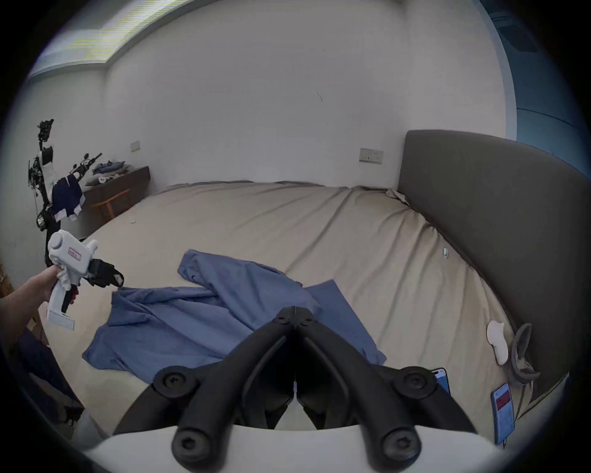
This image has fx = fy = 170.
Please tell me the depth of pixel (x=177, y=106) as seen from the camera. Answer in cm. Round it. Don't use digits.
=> ninety-seven centimetres
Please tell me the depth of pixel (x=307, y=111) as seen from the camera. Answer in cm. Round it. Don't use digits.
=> one hundred centimetres
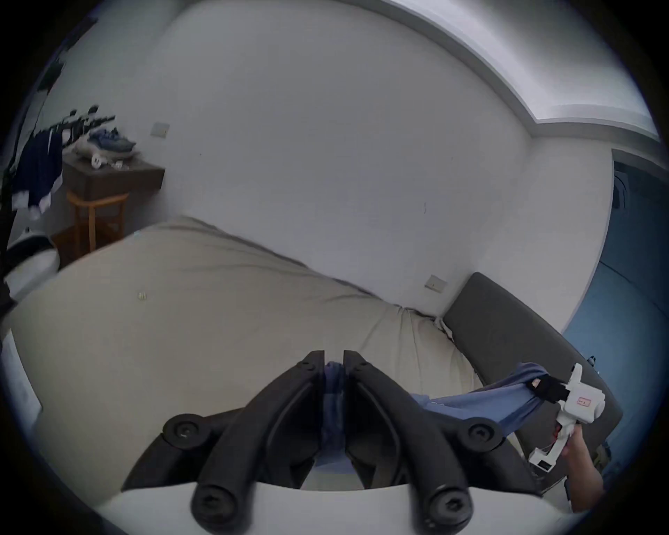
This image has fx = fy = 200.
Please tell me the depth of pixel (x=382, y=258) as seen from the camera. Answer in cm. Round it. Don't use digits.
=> one hundred twenty-one centimetres
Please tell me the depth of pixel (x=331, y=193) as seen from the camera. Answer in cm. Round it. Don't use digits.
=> one hundred four centimetres
